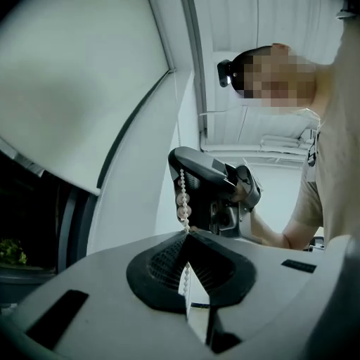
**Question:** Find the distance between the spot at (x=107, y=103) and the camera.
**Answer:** 31.5 centimetres

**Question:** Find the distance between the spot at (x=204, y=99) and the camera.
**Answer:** 127.8 centimetres

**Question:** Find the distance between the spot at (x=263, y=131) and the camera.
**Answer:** 150.8 centimetres

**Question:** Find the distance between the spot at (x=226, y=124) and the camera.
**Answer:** 159.7 centimetres

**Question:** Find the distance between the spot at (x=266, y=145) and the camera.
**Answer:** 140.6 centimetres

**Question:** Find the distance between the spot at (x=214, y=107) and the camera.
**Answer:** 118.5 centimetres

